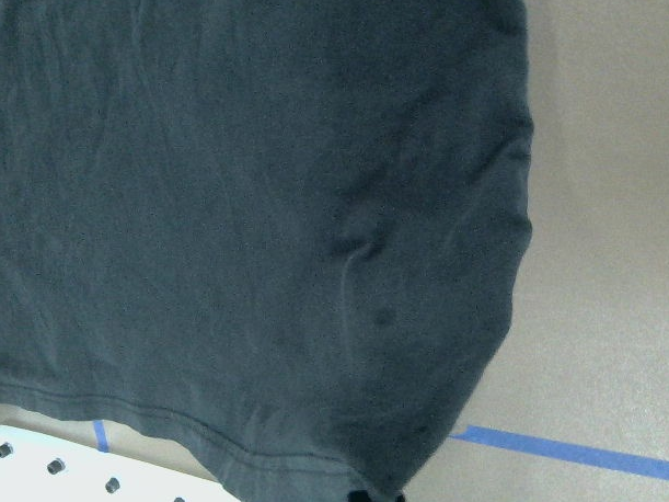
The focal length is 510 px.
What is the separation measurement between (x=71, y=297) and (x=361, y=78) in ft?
0.788

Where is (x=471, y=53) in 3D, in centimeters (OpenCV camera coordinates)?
(5.6, -8.1, 20.7)

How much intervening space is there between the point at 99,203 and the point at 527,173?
0.793 feet

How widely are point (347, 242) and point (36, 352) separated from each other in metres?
0.264

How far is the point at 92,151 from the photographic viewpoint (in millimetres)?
300

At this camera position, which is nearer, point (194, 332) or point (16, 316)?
point (194, 332)

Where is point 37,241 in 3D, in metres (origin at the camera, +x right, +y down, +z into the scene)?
(-0.197, -0.006, 0.335)

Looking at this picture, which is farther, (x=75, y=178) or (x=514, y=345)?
(x=75, y=178)

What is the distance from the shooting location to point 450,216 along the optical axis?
223mm

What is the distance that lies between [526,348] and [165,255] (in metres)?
0.200

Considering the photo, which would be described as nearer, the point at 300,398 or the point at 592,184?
the point at 592,184

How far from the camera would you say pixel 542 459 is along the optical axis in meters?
0.252

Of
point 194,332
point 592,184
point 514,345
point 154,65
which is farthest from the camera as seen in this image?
point 194,332

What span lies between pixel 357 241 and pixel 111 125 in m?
0.163

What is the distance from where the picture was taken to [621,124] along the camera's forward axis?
200 mm

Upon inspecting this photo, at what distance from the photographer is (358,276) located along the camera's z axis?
23.8 cm

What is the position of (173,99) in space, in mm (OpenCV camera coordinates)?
(-85, -80, 266)

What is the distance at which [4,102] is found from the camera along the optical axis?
1.045 ft

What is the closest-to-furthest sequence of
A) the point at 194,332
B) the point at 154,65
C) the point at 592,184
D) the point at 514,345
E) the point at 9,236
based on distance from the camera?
1. the point at 592,184
2. the point at 514,345
3. the point at 154,65
4. the point at 194,332
5. the point at 9,236

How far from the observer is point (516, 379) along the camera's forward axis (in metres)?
0.246

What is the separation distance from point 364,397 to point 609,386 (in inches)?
4.40

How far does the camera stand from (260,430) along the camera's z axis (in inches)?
11.26

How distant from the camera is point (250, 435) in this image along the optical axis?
29.0cm
